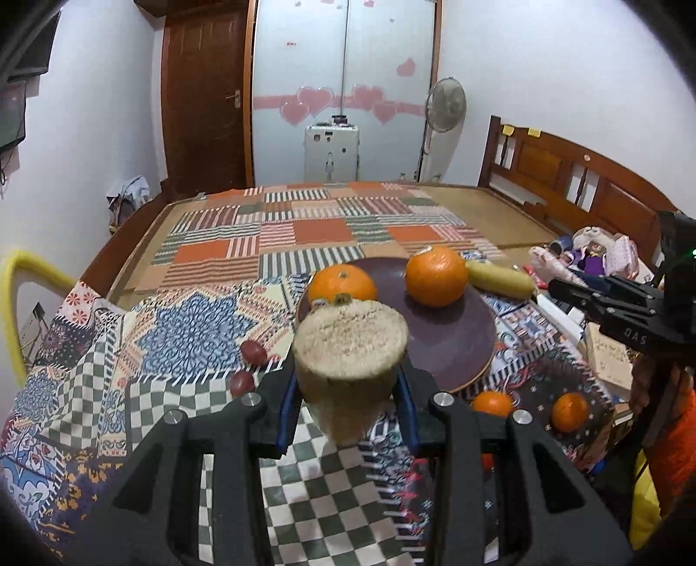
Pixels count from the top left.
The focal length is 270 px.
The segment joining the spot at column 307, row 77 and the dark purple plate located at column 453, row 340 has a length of 2.10 meters.
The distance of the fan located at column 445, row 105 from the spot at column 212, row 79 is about 2.07 meters.
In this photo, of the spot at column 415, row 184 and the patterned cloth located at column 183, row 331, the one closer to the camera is the patterned cloth located at column 183, row 331.
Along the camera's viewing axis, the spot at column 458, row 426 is 0.06 meters out.
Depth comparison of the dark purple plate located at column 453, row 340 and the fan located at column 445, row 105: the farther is the fan.
